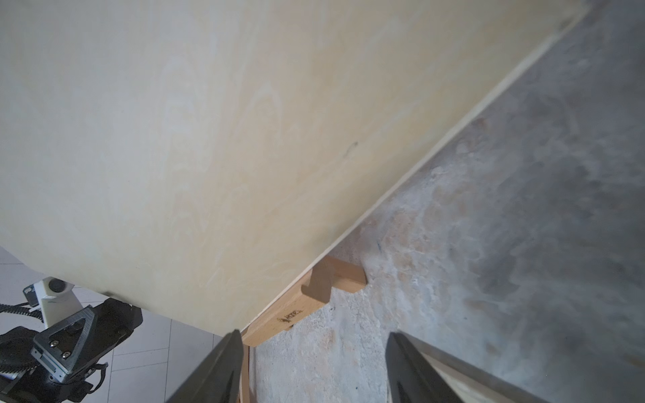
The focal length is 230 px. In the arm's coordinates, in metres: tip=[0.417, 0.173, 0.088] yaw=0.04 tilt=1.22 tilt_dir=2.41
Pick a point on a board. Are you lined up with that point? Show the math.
Board: pixel (211, 132)
Going straight down, the gripper lands at: (429, 324)
Gap right in the picture ≈ 0.007 m (measured parallel to the ground, though from here the point appears left of the landing spot)
Gap up in the picture ≈ 0.074 m
Picture right, in the arm's axes = (cos(yaw), sin(yaw)) = (cos(0.04), sin(0.04)) = (0.999, 0.040)
Picture up, in the arm's axes = (-sin(yaw), cos(yaw)) = (-0.040, 0.999)
Move = gap right × picture right + gap up × picture up = 0.007 × (0.999, 0.040) + 0.074 × (-0.040, 0.999) = (0.004, 0.074) m
Goal = tip + move = (0.417, 0.173) + (0.004, 0.074) = (0.421, 0.247) m
Distance to move = √(0.004² + 0.074²) = 0.074 m
Lined up (within 0.02 m)? 0.074 ≥ 0.02, so no
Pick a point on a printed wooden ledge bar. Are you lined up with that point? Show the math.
Printed wooden ledge bar: pixel (334, 273)
Going straight down, the gripper lands at: (429, 324)
Gap right in the picture ≈ -0.058 m
Gap up in the picture ≈ 0.026 m
Picture right, in the arm's axes = (cos(yaw), sin(yaw)) = (cos(0.04), sin(0.04)) = (0.999, 0.040)
Picture up, in the arm's axes = (-sin(yaw), cos(yaw)) = (-0.040, 0.999)
Move = gap right × picture right + gap up × picture up = -0.058 × (0.999, 0.040) + 0.026 × (-0.040, 0.999) = (-0.059, 0.024) m
Goal = tip + move = (0.417, 0.173) + (-0.059, 0.024) = (0.358, 0.197) m
Distance to move = √((-0.059)² + 0.024²) = 0.064 m
Lined up (within 0.02 m)? 0.064 ≥ 0.02, so no
